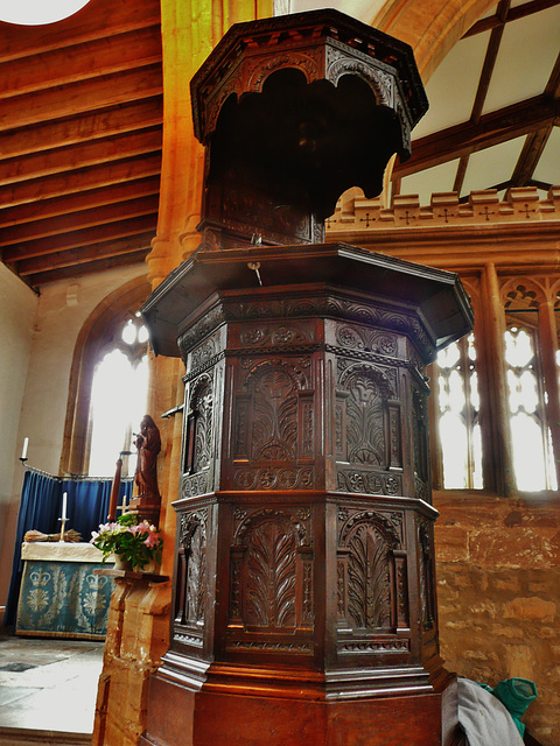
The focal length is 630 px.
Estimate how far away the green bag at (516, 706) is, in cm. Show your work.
Endpoints: (479, 683), (523, 738)
True size ≈ 35.5 cm
Size in pixels = sqrt((523 - 479)^2 + (738 - 683)^2) = 70 px
Distance from the camera = focal length * true size / size in pixels = 630 * 35.5 / 70 = 319.5 cm
